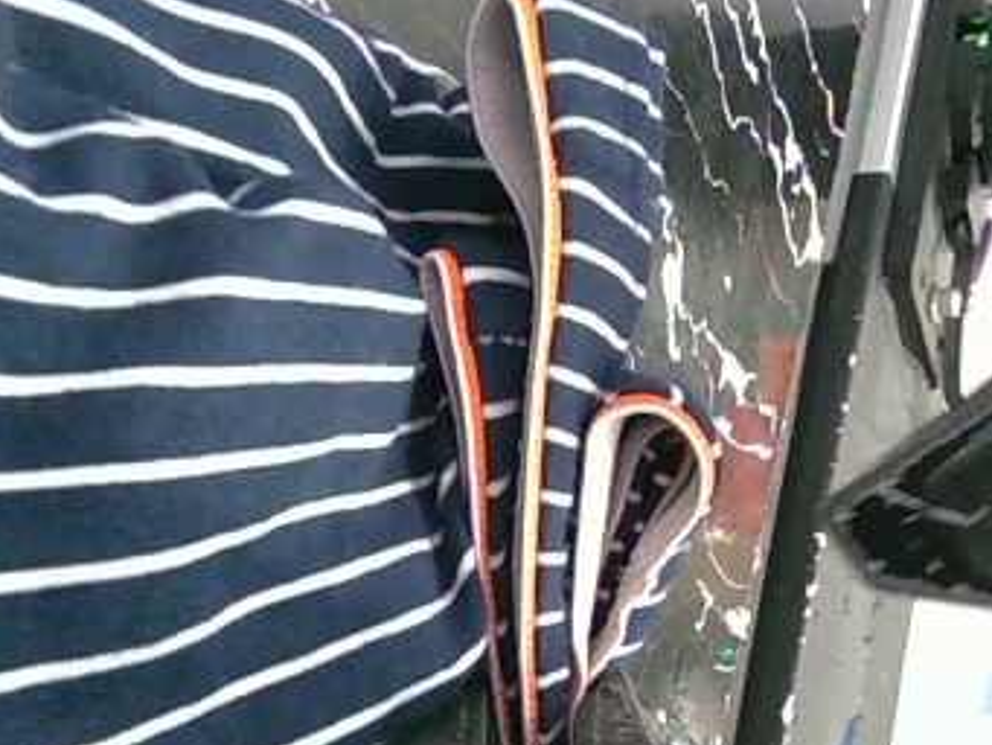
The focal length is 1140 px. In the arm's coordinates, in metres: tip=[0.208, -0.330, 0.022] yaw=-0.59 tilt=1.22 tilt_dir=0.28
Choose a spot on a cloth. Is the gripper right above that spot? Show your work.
Cloth: pixel (132, 400)
Where the gripper would land: (470, 681)
Error right in the image ~ -0.070 m
Error up in the image ~ 0.034 m
Image right, in the arm's axes = (cos(yaw), sin(yaw)) = (cos(-0.59), sin(-0.59)) = (0.831, -0.556)
Image up, in the arm's axes = (-sin(yaw), cos(yaw)) = (0.556, 0.831)
Move = error right * image right + error up * image up = -0.070 * (0.831, -0.556) + 0.034 * (0.556, 0.831) = (-0.039, 0.067) m
New position = tip + move = (0.208, -0.330) + (-0.039, 0.067) = (0.169, -0.263) m
Distance to move = sqrt((-0.039)**2 + 0.067**2) = 0.078 m
Lined up (within 0.02 m)? 0.078 >= 0.02, so no
